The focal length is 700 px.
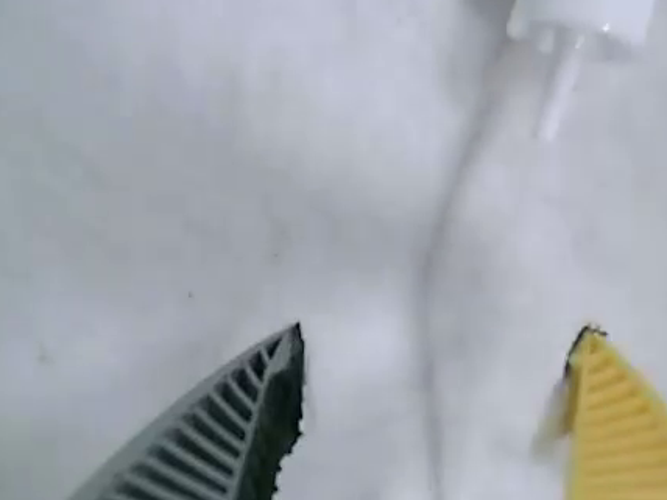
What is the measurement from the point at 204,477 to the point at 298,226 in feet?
0.203

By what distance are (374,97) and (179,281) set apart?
0.055m

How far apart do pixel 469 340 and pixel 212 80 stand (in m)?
0.073

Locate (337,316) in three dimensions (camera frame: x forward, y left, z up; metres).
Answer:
(0.145, -0.001, -0.014)

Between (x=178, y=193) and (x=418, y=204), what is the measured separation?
4.9cm

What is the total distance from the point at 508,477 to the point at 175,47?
11.0cm

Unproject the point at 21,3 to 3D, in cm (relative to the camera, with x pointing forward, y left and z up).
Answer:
(14.3, 6.2, 4.9)

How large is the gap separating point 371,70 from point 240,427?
2.86 inches

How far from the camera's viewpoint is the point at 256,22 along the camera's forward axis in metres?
0.138

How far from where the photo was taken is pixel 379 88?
0.137m

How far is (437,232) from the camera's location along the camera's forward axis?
0.459 ft

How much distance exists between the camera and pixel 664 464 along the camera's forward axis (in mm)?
94

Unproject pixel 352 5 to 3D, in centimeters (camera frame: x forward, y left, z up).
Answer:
(13.5, -0.4, 4.7)

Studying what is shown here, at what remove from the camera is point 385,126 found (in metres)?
0.138

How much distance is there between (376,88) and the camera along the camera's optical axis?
137 mm

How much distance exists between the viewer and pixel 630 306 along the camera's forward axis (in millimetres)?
138

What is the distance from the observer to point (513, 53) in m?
0.133

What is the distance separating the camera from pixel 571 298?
0.139 metres
